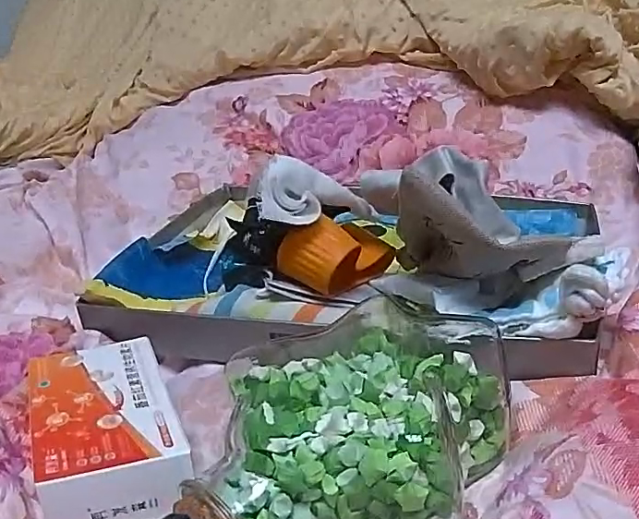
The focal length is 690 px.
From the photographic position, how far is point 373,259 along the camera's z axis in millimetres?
432

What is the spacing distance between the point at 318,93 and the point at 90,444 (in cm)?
54.4

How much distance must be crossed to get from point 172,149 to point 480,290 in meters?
0.450

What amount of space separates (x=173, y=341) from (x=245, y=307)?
58mm

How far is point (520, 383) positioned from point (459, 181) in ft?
0.383

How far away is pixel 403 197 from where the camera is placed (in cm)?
37.0

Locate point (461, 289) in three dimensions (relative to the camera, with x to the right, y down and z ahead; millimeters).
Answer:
(83, 17, 396)

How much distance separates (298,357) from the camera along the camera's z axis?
0.341m

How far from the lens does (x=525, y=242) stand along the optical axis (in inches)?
14.10

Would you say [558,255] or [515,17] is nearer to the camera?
[558,255]

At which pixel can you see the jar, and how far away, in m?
(367, 445), 0.277 m

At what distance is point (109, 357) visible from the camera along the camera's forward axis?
37.7 cm

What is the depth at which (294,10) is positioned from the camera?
803 millimetres

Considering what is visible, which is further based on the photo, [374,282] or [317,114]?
[317,114]

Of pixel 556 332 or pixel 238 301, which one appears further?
pixel 238 301

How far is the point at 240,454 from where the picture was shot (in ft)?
0.948

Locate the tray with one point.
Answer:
[181,332]

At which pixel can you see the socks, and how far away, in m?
[459, 223], 0.356 m

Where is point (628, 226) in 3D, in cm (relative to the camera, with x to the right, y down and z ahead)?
(27.5, -3.5, 57.4)

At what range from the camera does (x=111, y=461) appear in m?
0.286
